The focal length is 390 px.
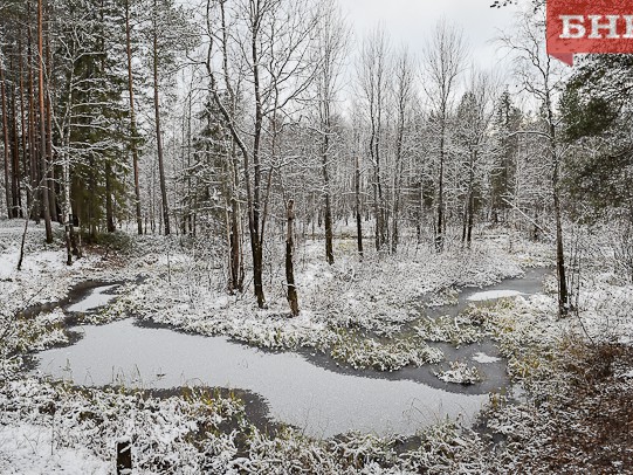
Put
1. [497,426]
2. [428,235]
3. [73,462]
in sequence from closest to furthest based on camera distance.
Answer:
[73,462], [497,426], [428,235]

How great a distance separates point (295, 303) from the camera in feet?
41.7

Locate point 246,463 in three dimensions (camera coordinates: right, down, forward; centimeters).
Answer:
(-107, 343, 595)

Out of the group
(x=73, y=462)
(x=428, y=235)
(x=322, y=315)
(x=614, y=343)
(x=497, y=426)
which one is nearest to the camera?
(x=73, y=462)

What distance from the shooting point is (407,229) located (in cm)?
3517

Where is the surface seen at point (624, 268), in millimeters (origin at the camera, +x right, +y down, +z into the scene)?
(12073, 1213, 15683)

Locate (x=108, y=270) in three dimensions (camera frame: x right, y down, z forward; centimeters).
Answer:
(-1075, 171, 2015)

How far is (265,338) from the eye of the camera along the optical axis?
437 inches

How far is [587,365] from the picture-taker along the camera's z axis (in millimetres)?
8719

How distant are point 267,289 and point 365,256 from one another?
27.1 feet

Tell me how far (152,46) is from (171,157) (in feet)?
62.7

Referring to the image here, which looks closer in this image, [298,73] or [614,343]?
[614,343]

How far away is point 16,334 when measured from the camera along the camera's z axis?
10.7 m

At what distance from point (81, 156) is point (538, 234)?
35.2 metres

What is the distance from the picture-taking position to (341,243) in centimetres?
3168

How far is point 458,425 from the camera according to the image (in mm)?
7013

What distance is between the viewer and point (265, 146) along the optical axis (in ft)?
65.1

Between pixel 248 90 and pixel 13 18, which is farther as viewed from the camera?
pixel 13 18

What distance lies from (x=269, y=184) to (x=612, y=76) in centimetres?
951

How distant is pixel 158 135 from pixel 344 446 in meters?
25.3

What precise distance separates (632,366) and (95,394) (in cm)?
1066

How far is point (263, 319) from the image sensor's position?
488 inches

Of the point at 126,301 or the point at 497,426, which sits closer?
the point at 497,426
